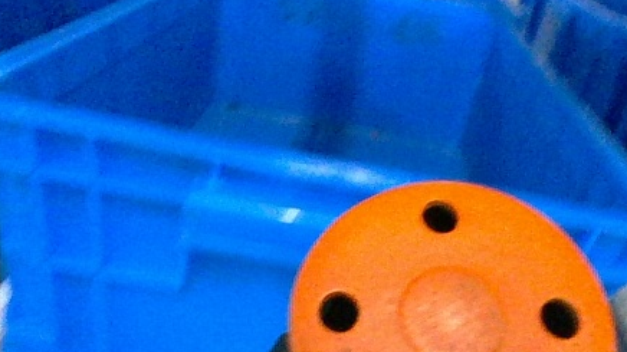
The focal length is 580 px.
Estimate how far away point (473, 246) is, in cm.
7.2
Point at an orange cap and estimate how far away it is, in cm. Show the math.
Pixel: (452, 335)
Edges: (291, 341), (614, 341)
Size in the image = 614 − 291 = 323 px
True size ≈ 4.0 cm
Depth = focal length × true size / size in the image = 580 × 4.0 / 323 = 7.2 cm
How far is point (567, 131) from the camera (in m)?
0.370
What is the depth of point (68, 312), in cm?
27.5
